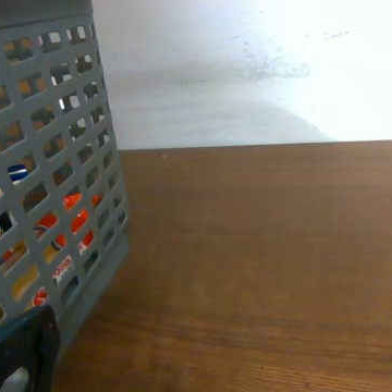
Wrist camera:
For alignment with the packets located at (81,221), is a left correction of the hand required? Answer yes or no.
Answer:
Yes.
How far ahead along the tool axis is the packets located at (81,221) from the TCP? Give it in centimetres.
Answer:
20
